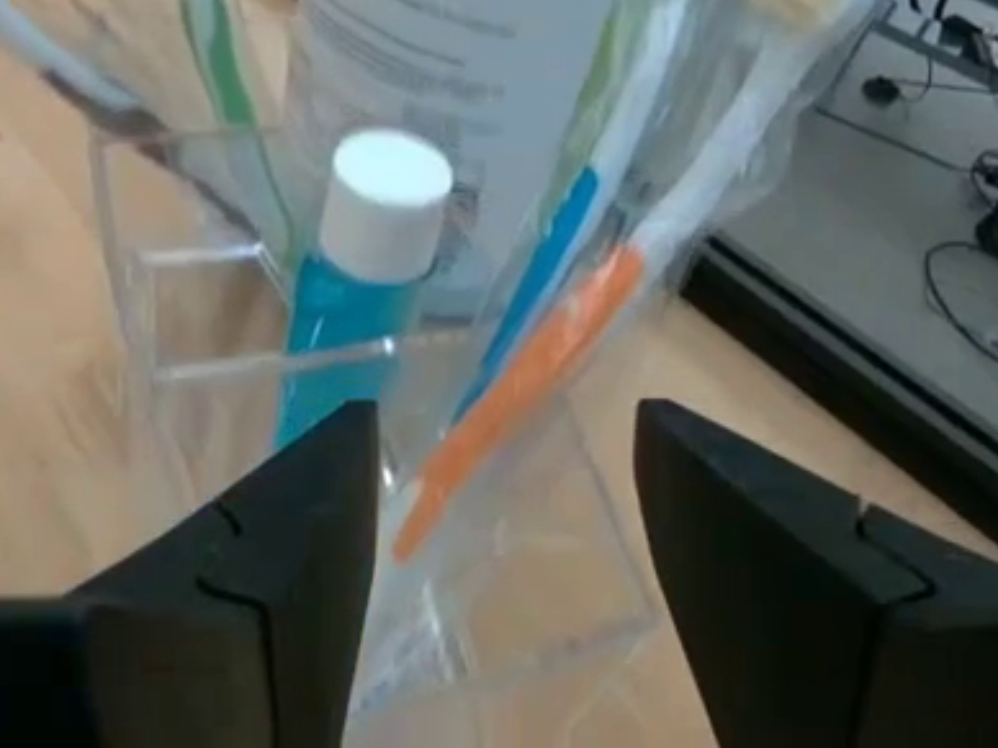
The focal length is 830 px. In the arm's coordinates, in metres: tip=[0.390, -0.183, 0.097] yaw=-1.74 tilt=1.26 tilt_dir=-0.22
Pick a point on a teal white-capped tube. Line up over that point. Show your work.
Teal white-capped tube: pixel (366, 268)
Where the gripper would land: (407, 746)
Error right in the image ≈ -0.021 m
Error up in the image ≈ 0.049 m
Image right, in the arm's axes = (cos(yaw), sin(yaw)) = (cos(-1.74), sin(-1.74)) = (-0.168, -0.986)
Image up, in the arm's axes = (-sin(yaw), cos(yaw)) = (0.986, -0.168)
Move = error right × image right + error up × image up = -0.021 × (-0.168, -0.986) + 0.049 × (0.986, -0.168) = (0.052, 0.012) m
Target = tip + move = (0.390, -0.183) + (0.052, 0.012) = (0.442, -0.171) m
Length of the move = √(0.052² + 0.012²) = 0.053 m
Lined up before the move (within 0.02 m)? 0.053 ≥ 0.02, so no
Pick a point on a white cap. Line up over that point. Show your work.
White cap: pixel (389, 168)
Where the gripper would land: (407, 746)
Error right in the image ≈ -0.019 m
Error up in the image ≈ 0.057 m
Image right, in the arm's axes = (cos(yaw), sin(yaw)) = (cos(-1.74), sin(-1.74)) = (-0.168, -0.986)
Image up, in the arm's axes = (-sin(yaw), cos(yaw)) = (0.986, -0.168)
Move = error right × image right + error up × image up = -0.019 × (-0.168, -0.986) + 0.057 × (0.986, -0.168) = (0.059, 0.009) m
Target = tip + move = (0.390, -0.183) + (0.059, 0.009) = (0.449, -0.174) m
Length of the move = √(0.059² + 0.009²) = 0.060 m
Lined up before the move (within 0.02 m)? 0.060 ≥ 0.02, so no
